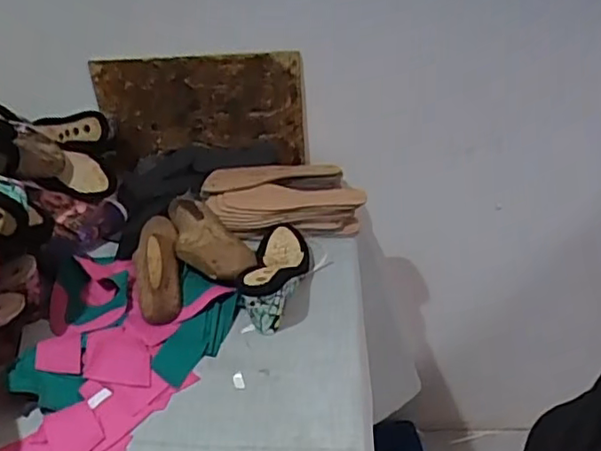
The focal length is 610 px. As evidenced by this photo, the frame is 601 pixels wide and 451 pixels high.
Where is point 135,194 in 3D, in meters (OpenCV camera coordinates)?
(-0.293, -0.054, 1.084)

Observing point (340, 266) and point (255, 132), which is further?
point (255, 132)

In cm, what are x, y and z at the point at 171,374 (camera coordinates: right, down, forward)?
(-16.6, 19.2, 78.8)

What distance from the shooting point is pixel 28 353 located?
0.780m

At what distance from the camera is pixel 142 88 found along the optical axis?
963 millimetres

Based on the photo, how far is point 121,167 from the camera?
1.045m

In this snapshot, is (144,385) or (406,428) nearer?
(144,385)

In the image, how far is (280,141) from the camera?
1.039 m

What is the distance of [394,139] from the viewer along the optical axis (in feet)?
3.893

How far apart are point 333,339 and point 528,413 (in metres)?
0.933

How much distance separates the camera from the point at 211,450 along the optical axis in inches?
27.01

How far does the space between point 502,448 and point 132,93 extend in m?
1.186

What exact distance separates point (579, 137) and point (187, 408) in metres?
0.865

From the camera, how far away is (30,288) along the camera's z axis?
2.760ft

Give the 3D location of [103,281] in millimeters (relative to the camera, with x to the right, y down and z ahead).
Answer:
(-286, 82, 884)

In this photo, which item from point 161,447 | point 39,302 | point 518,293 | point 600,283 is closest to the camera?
point 161,447

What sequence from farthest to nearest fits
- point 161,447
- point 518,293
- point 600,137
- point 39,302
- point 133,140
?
1. point 518,293
2. point 600,137
3. point 133,140
4. point 39,302
5. point 161,447

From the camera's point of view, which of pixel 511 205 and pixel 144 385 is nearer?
pixel 144 385

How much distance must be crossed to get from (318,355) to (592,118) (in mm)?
728

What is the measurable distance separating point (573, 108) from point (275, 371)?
0.728 m

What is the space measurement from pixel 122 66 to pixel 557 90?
739 millimetres

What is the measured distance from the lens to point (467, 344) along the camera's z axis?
4.735 feet

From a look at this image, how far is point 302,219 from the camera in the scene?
3.172ft
